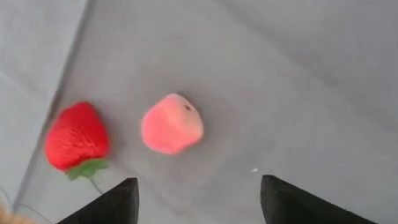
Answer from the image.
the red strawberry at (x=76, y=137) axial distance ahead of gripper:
6 cm.
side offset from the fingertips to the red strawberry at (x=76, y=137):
Left: 7 cm.
